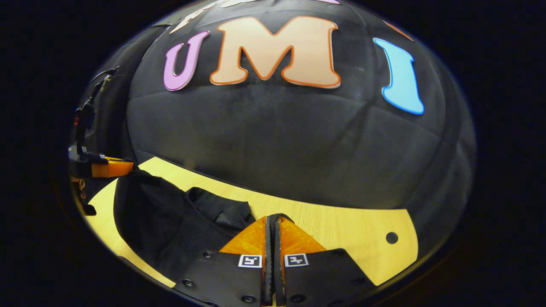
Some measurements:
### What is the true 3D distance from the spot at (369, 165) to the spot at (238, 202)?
~36.3 cm

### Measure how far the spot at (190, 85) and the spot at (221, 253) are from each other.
~51.6 cm

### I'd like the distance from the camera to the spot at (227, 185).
~42.9 cm

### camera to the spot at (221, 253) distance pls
~6.6 cm

